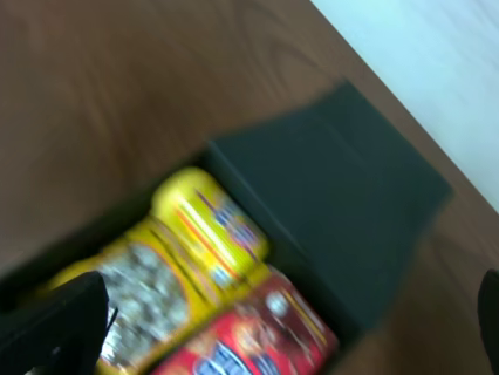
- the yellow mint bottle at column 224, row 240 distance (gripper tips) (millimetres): 210
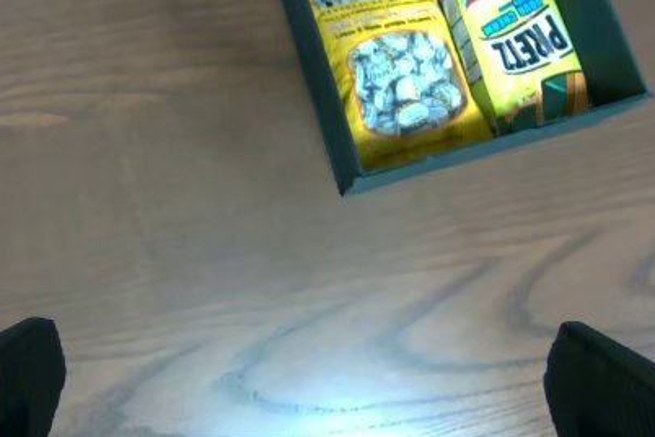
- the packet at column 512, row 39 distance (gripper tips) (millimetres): 348
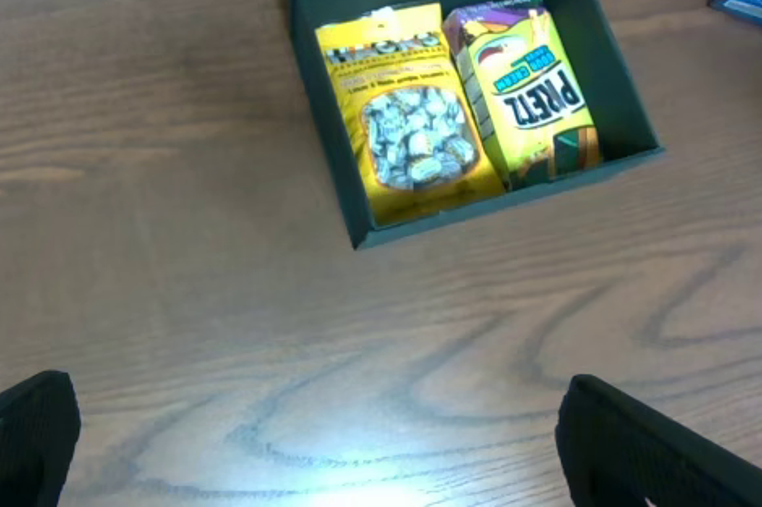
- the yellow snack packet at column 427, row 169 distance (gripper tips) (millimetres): 298
